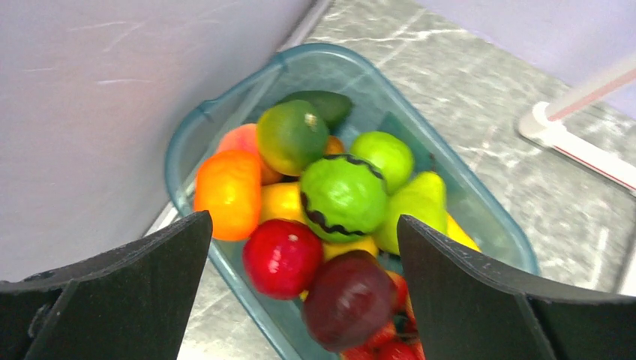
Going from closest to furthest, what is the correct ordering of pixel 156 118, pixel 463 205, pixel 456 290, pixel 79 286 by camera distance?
1. pixel 79 286
2. pixel 456 290
3. pixel 156 118
4. pixel 463 205

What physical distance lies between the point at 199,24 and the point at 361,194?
8.26 inches

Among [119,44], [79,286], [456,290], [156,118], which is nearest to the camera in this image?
[79,286]

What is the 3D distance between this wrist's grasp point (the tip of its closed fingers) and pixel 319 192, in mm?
118

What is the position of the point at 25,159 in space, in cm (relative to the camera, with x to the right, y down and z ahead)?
(-19.1, -1.5, 20.9)

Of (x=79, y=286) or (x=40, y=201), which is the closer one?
(x=79, y=286)

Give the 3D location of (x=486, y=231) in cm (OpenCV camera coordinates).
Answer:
(18.0, 5.2, 34.1)

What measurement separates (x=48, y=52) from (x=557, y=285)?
0.259 m

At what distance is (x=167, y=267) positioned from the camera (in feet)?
0.346

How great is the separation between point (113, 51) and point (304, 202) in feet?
0.589

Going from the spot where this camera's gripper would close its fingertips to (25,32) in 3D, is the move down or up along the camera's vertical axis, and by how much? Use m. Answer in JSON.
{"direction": "up", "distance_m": 0.097}

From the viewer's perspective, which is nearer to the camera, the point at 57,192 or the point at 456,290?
the point at 456,290

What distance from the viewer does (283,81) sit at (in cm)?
36.5

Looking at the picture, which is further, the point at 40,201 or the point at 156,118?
the point at 156,118

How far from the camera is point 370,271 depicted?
0.854 ft

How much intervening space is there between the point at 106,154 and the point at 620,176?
22.73 inches

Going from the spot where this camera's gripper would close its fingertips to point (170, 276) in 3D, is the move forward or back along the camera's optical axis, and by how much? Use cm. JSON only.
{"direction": "back", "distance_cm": 4.2}

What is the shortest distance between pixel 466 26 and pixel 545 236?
30.7cm

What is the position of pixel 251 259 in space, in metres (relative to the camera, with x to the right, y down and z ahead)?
(-0.055, 0.065, 0.272)

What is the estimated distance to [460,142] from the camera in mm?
425

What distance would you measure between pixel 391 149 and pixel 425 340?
24.3 cm

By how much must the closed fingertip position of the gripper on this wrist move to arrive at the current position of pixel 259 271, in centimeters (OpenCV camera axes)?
(-4.2, 5.8, 12.1)

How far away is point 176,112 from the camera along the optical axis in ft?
1.079

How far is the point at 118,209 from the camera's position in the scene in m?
0.329

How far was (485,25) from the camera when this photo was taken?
0.446 m

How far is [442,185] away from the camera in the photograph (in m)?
0.323

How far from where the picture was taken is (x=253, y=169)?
11.31 inches
